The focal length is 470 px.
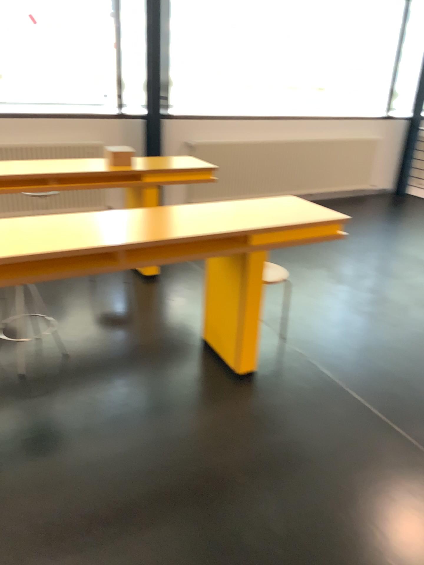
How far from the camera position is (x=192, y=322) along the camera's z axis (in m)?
3.21

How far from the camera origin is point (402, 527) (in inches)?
70.6

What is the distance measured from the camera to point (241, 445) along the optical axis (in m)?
2.14

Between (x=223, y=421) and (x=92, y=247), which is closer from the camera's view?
(x=92, y=247)

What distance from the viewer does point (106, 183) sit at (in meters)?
3.28

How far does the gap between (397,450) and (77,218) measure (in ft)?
6.09

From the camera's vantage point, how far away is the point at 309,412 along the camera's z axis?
7.84 ft

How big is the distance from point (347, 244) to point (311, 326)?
1876 mm

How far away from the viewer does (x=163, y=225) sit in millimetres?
2215

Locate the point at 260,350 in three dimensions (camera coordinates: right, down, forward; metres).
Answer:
(0.29, 0.44, 2.78)

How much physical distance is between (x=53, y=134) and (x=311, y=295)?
10.2 feet

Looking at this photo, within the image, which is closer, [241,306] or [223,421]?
[223,421]

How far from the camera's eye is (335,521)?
180 cm

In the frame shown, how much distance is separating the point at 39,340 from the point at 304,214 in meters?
1.75

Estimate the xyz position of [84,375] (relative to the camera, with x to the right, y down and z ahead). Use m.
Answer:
(-0.70, 0.54, 2.56)

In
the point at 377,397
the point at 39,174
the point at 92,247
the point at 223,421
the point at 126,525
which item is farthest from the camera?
the point at 39,174

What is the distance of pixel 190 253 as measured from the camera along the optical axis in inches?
84.0

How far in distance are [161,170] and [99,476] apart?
2.37 metres

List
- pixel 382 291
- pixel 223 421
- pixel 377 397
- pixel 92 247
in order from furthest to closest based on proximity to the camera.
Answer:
pixel 382 291
pixel 377 397
pixel 223 421
pixel 92 247

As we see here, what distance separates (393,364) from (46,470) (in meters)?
2.03

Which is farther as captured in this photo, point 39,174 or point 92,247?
point 39,174

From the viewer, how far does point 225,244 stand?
2176mm

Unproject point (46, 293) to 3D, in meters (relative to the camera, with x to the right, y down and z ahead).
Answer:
(-1.20, 0.13, 3.40)
